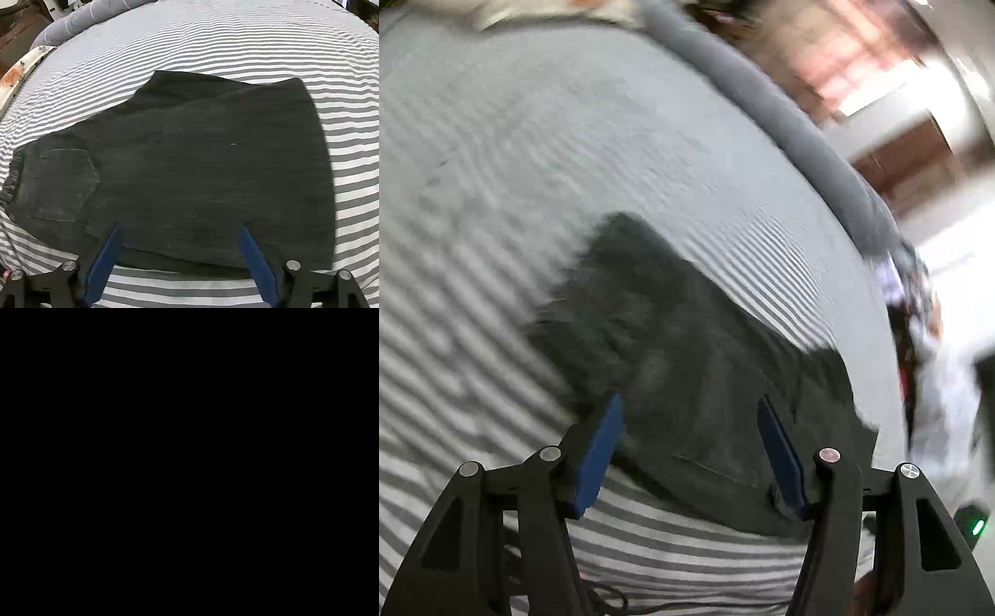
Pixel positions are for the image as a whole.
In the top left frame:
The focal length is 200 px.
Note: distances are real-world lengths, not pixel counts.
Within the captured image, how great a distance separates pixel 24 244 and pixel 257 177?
1.322 feet

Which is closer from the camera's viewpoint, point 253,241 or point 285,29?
point 253,241

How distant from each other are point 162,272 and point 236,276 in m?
0.078

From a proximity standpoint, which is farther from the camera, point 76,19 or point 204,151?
point 76,19

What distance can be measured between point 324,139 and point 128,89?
13.23 inches

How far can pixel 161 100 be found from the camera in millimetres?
295

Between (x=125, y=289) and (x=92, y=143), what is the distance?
0.228 meters

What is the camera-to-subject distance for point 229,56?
340 mm

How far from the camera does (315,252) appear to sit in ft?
0.498

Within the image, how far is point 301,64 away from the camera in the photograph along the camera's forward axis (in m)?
0.298

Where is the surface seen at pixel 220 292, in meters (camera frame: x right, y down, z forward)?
(0.032, 0.133, 0.156)

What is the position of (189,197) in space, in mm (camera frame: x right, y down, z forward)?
(0, 49, 218)

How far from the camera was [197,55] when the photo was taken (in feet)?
1.181

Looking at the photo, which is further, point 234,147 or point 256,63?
point 256,63

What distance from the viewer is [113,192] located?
9.81 inches

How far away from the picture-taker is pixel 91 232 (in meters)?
0.228

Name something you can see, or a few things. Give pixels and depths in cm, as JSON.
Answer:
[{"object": "dark pants", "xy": [181, 161], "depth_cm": 24.8}, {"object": "striped bed", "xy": [214, 39], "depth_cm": 38.7}]

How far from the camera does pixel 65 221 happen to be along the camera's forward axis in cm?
24.4
